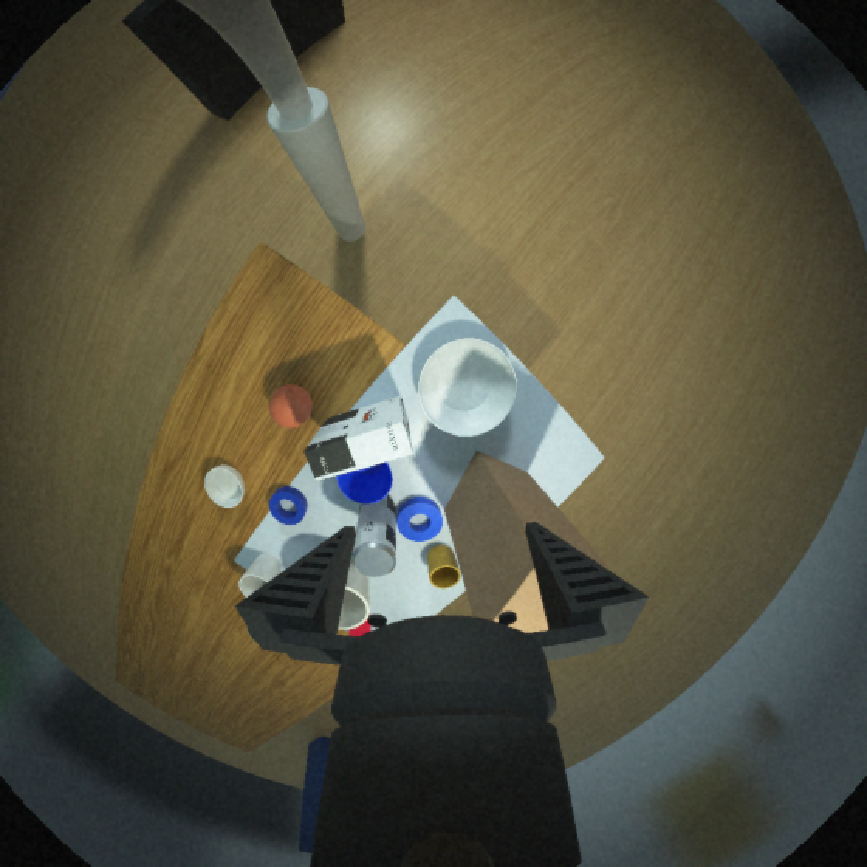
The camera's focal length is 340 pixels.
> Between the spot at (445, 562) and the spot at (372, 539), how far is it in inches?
Around 6.2in
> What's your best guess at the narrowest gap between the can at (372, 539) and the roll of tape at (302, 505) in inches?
Around 3.2in
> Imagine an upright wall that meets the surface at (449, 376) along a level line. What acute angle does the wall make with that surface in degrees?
Around 89°
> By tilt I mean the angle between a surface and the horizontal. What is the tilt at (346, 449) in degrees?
Around 1°
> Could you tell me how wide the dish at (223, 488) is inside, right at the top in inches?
Around 2.5in
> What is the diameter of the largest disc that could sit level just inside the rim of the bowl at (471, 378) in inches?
Around 4.9in
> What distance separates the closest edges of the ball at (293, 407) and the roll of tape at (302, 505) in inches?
Around 4.0in
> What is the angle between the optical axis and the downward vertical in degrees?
Around 18°
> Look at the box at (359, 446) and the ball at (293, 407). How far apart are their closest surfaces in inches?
Around 0.8in
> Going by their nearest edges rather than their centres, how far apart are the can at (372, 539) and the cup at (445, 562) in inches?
Around 3.4in
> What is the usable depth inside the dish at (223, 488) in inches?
Around 0.8in
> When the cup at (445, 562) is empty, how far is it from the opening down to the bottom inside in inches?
Around 2.1in
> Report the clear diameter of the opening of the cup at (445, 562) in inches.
Around 1.7in
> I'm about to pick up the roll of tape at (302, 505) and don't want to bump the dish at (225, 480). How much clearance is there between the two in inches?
Around 1.7in
